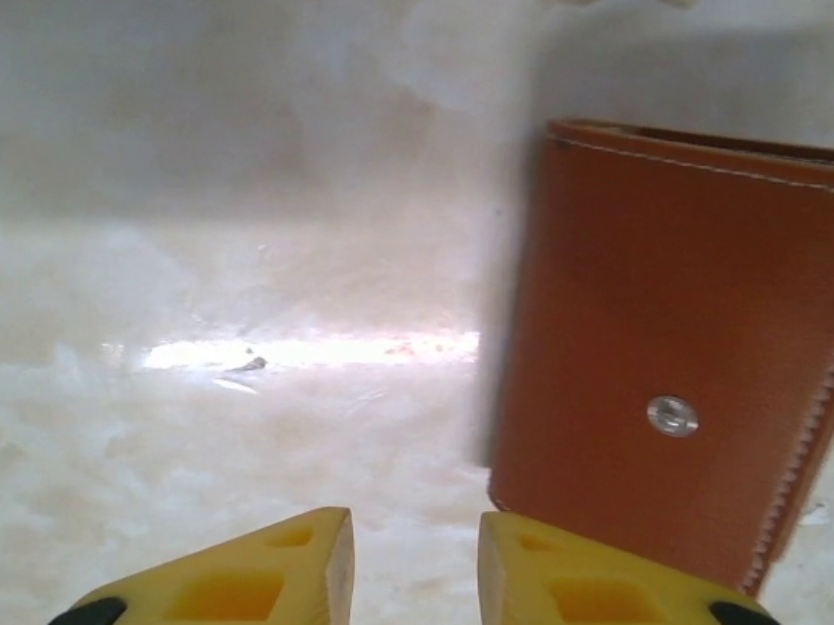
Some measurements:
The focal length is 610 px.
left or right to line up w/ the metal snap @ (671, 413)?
right
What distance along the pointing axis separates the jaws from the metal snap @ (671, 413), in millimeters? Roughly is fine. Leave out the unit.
34
